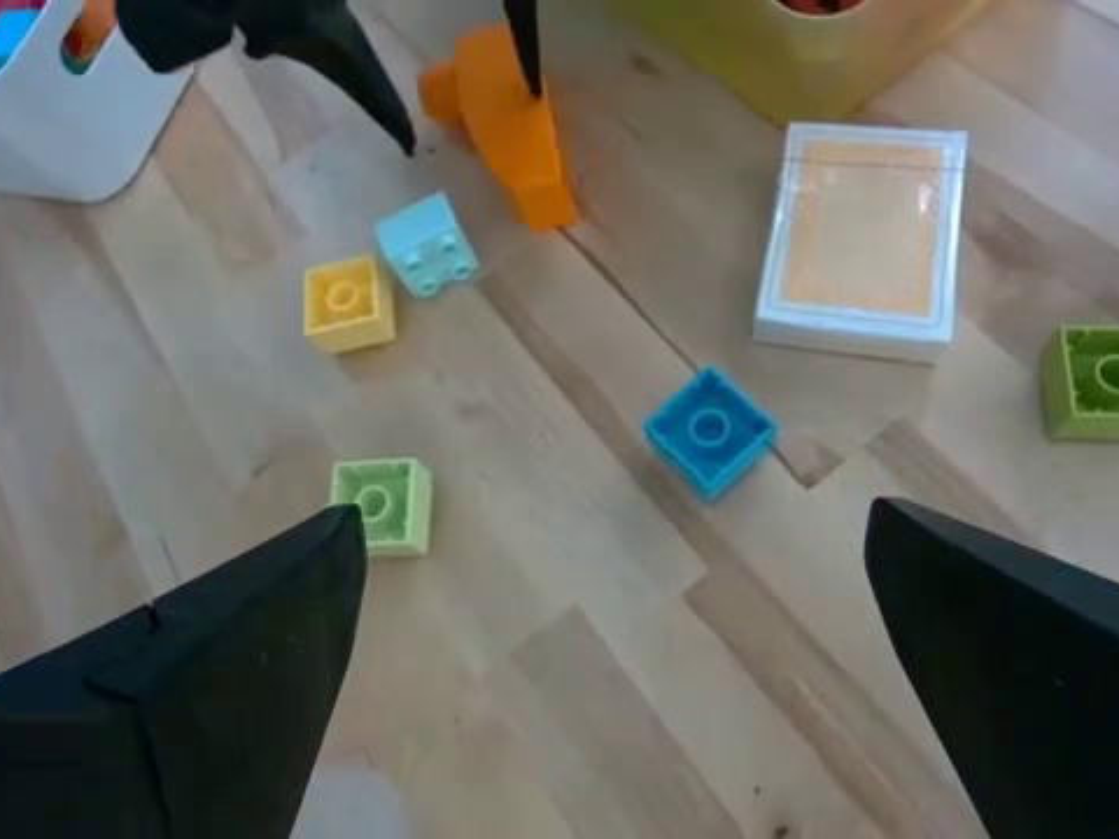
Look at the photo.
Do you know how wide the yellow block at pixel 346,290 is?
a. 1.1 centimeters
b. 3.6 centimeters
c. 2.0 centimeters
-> b
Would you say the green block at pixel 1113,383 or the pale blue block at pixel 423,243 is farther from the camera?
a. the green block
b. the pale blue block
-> b
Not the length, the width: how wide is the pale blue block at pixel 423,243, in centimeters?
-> 3.1 centimeters.
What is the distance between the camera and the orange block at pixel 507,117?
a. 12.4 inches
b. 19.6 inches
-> a
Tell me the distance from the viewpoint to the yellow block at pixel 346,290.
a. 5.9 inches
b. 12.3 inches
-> b
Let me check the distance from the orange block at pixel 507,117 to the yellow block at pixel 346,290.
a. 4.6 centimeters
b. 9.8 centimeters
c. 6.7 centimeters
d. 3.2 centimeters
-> b
